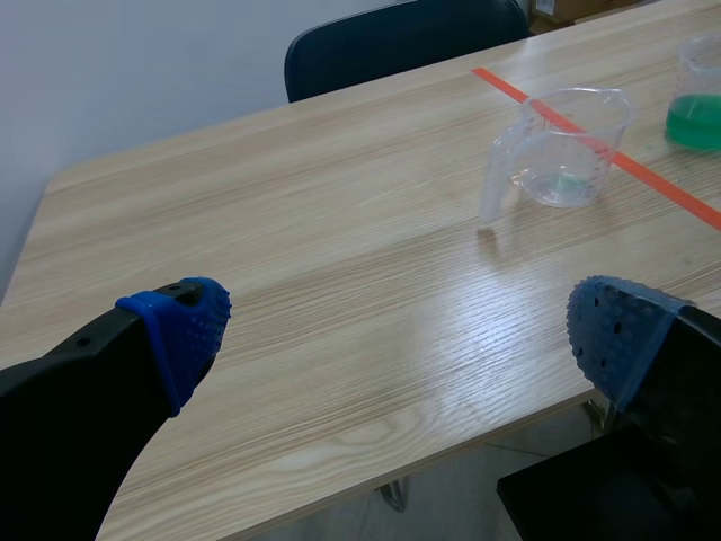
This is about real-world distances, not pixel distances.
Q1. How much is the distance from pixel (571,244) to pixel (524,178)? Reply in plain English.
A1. About 7.9 centimetres.

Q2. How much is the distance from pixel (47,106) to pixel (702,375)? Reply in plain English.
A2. About 77.4 centimetres.

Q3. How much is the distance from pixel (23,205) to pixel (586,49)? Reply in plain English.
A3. About 86.1 centimetres.

